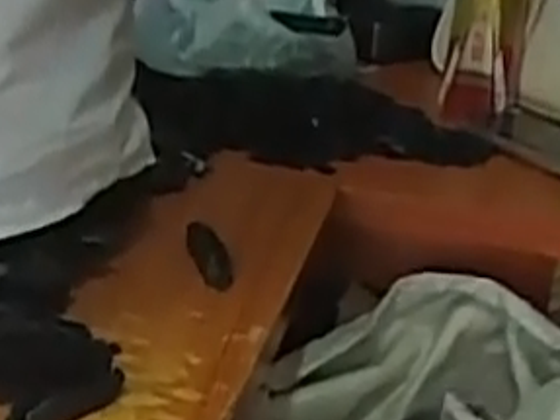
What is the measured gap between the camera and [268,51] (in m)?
1.182

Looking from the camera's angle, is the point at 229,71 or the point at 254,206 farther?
the point at 229,71

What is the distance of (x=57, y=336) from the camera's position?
0.639 metres

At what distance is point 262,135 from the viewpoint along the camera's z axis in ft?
3.539

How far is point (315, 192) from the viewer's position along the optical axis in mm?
979

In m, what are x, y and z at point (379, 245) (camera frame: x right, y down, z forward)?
(0.085, 0.030, 1.024)

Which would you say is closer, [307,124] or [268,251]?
[268,251]

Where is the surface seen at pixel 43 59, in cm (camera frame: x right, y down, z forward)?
(-13.4, -8.5, 67.4)

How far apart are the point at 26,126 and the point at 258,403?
0.979ft

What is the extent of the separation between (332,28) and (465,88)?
0.466ft

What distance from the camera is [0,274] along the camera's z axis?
2.274ft

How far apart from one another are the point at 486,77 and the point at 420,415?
0.415 meters

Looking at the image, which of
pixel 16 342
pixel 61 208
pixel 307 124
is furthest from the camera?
pixel 307 124

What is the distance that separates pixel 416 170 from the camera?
103.2cm

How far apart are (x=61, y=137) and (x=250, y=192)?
1.085 ft

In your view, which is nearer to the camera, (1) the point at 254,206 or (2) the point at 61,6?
(2) the point at 61,6

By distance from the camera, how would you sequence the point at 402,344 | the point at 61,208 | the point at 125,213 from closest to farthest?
the point at 61,208, the point at 125,213, the point at 402,344

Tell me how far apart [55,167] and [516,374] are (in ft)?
1.289

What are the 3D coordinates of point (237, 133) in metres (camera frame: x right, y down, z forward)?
(-0.039, -0.068, 1.072)

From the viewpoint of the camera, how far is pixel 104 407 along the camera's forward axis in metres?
0.633

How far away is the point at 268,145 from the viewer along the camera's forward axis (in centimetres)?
107.2

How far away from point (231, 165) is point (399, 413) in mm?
249

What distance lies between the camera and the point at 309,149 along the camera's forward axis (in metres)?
1.091
